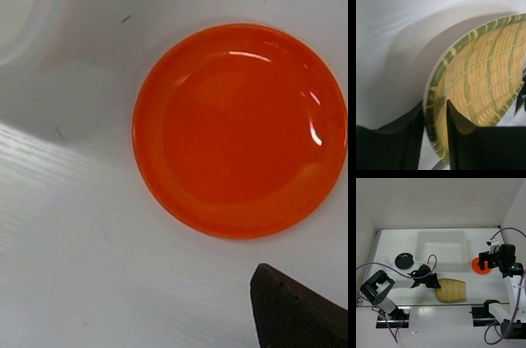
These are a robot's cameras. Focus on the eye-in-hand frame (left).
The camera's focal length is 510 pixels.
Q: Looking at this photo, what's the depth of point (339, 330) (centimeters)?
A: 9.4
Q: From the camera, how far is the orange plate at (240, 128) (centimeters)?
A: 37.1
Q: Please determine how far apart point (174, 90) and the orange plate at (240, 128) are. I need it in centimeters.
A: 5.5
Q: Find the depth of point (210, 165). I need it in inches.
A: 14.5
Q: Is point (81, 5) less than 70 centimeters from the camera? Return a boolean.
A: true
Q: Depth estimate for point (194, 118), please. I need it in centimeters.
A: 36.9
